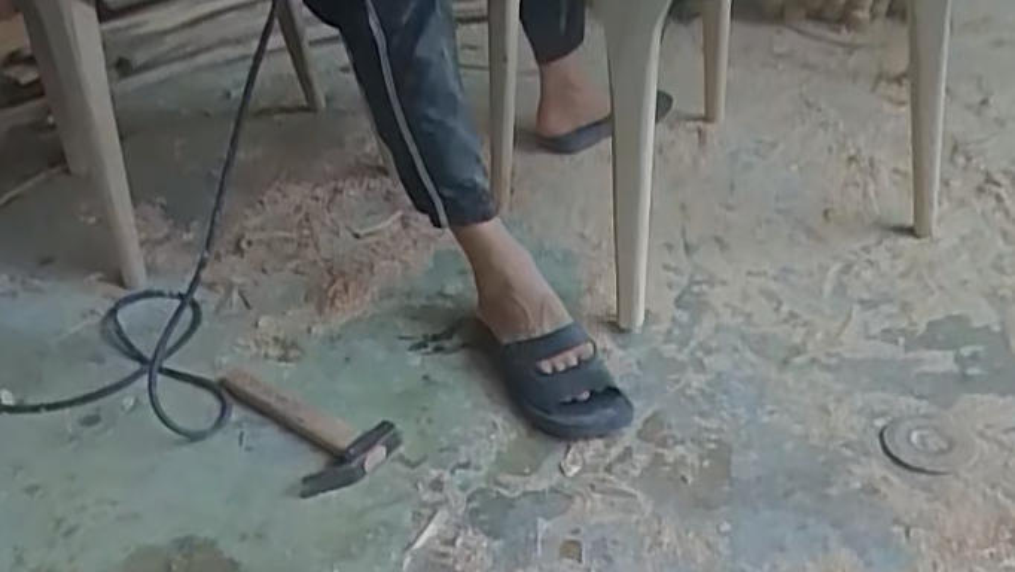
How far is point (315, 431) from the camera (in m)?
1.106
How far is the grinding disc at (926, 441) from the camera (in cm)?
101.0
